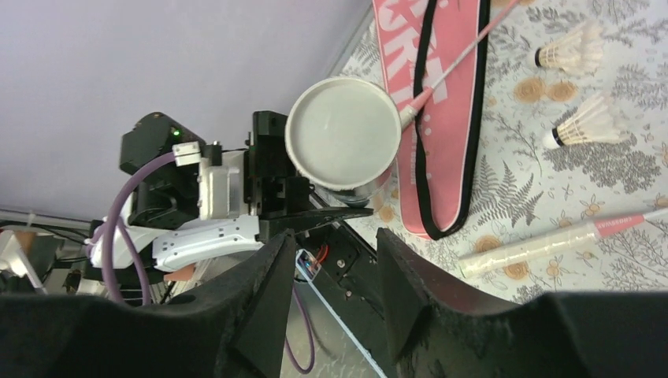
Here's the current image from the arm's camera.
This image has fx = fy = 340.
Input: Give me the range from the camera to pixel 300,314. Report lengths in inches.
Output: 25.7 in
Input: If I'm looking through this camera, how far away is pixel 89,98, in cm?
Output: 58.8 cm
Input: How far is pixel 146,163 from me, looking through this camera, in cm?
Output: 31.1 cm
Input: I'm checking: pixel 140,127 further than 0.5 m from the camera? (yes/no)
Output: no
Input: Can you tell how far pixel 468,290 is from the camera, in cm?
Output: 8.0 cm
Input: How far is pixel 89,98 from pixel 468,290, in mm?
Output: 713 mm
